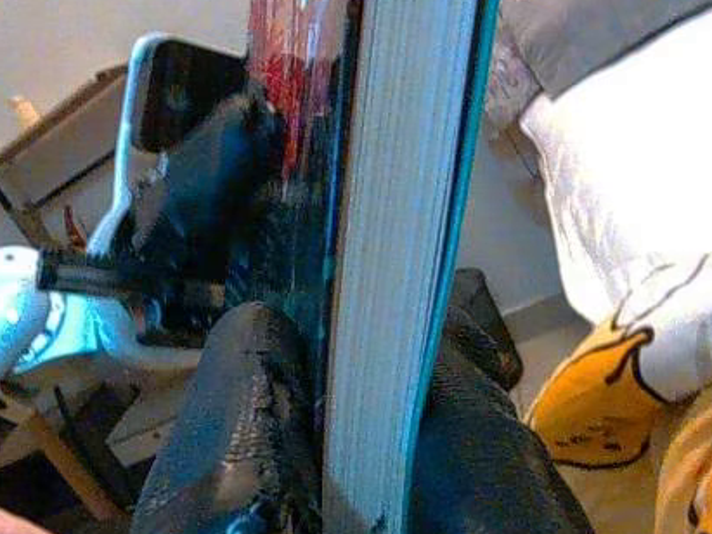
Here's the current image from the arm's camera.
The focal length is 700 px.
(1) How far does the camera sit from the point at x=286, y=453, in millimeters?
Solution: Estimated at 61 millimeters.
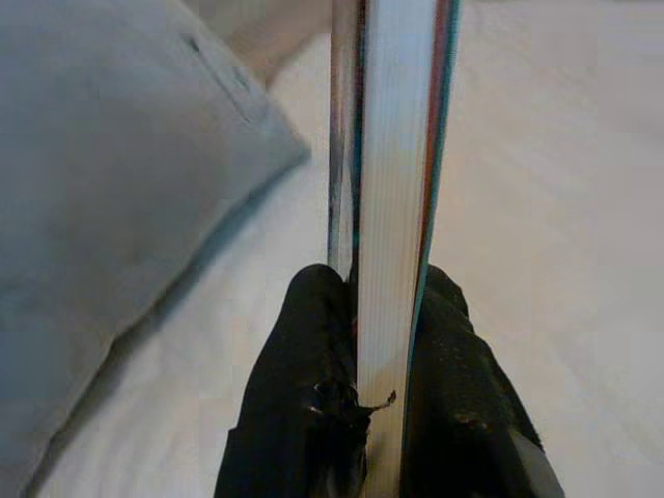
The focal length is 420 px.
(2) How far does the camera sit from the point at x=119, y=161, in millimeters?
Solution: Estimated at 218 millimeters.
